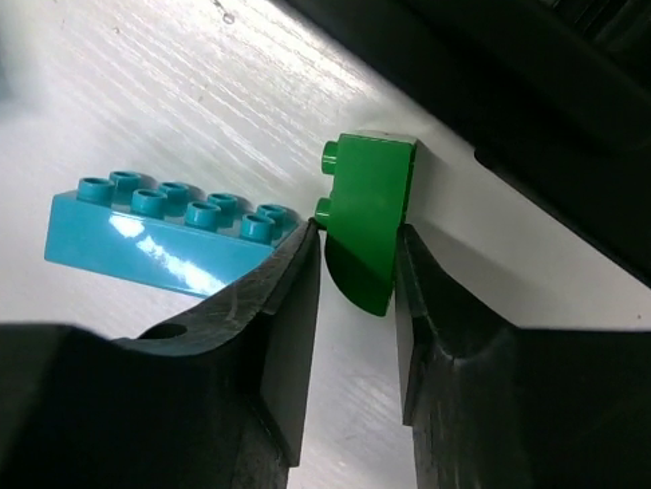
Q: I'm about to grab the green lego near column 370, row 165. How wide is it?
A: roughly 2.3 cm
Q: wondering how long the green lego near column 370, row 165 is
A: roughly 4.5 cm
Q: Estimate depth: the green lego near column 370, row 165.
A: roughly 14.0 cm
